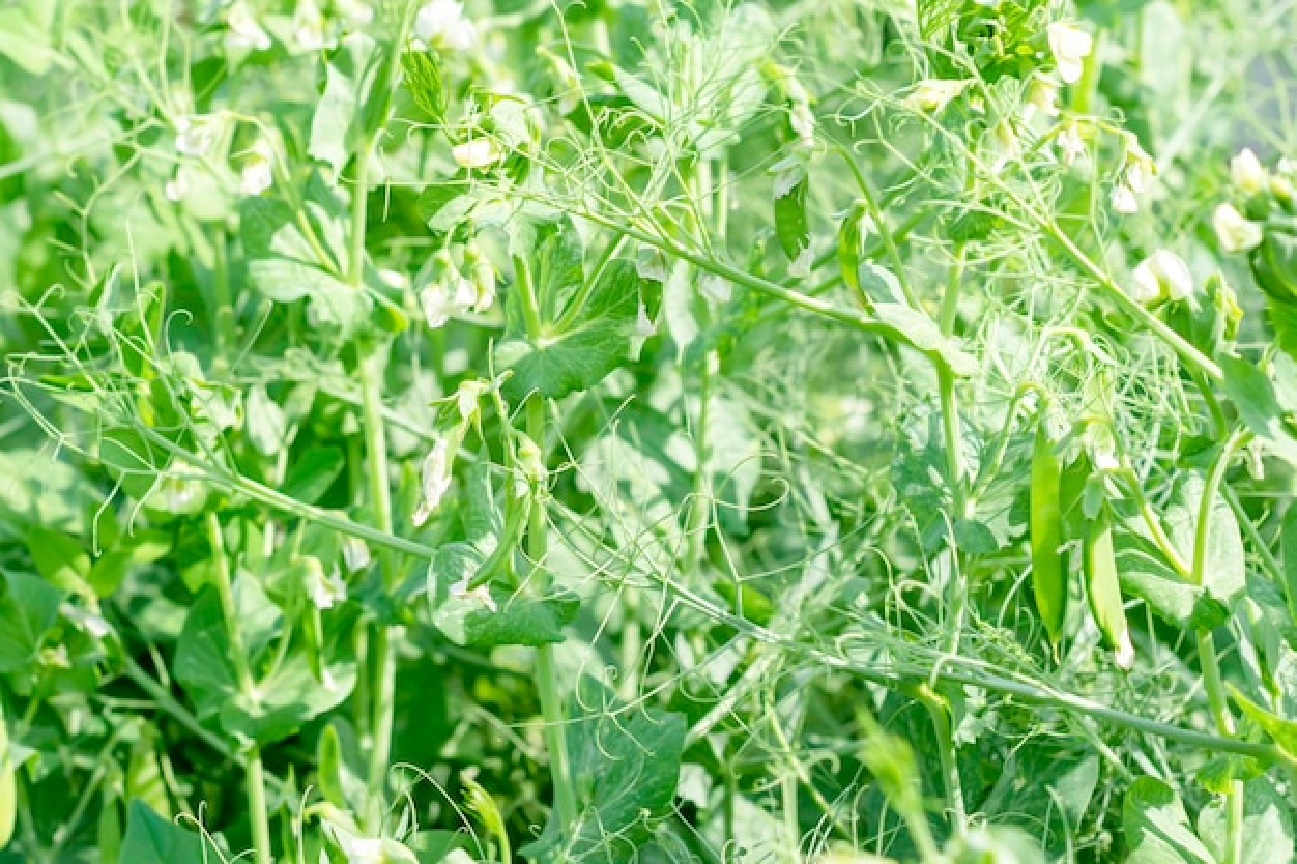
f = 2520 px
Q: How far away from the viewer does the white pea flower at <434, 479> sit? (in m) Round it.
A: 0.79 m
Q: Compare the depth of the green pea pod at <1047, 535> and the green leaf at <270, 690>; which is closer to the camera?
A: the green pea pod
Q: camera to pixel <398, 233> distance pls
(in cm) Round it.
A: 107 cm
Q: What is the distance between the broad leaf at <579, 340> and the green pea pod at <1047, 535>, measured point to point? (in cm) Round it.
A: 17 cm
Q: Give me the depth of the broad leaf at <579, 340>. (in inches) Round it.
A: 33 in
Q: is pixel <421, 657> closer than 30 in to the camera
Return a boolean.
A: false
